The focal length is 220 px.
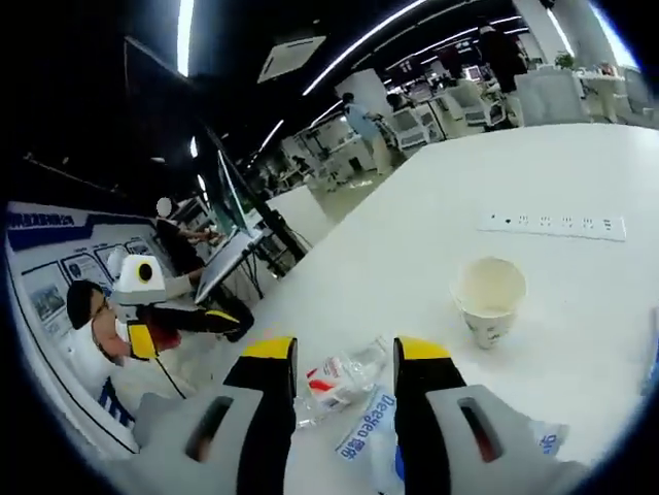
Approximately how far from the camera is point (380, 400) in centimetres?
17.7

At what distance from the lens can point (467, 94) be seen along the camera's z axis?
1735 millimetres

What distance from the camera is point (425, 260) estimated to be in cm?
34.7

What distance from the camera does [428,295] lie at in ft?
0.935

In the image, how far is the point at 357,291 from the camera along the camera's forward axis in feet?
1.268

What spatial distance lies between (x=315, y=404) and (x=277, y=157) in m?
5.525

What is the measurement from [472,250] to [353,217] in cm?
43.1

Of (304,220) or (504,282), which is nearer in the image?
(504,282)

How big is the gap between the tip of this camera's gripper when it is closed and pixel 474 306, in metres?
0.150

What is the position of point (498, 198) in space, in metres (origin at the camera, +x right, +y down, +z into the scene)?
(0.314, -0.083, 0.342)

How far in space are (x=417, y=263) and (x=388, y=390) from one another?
215 millimetres

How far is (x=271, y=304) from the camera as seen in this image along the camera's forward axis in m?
0.526

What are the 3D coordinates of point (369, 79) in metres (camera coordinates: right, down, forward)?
(0.751, -4.205, 4.529)

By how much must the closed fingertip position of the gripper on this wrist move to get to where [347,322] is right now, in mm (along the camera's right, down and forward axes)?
(0, 77, 208)

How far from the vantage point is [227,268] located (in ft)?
1.632

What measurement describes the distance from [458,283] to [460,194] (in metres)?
0.333

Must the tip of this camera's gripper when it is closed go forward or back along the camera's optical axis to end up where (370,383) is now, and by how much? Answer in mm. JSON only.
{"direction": "forward", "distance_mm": 71}

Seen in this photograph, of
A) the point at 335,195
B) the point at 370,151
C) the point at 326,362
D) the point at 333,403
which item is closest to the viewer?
the point at 333,403

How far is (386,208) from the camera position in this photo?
60.2 centimetres

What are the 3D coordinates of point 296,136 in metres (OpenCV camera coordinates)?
(-1.106, -2.589, 4.911)

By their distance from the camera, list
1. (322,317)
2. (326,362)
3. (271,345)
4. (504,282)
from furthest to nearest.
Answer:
(322,317) > (326,362) > (504,282) > (271,345)

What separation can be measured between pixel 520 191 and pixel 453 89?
2482 millimetres

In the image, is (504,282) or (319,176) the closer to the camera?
(504,282)

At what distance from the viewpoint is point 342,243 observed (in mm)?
579

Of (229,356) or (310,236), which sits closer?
(229,356)

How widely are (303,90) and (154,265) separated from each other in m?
5.372

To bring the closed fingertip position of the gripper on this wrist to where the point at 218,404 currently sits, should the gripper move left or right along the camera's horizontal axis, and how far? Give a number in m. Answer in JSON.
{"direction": "left", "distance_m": 0.050}
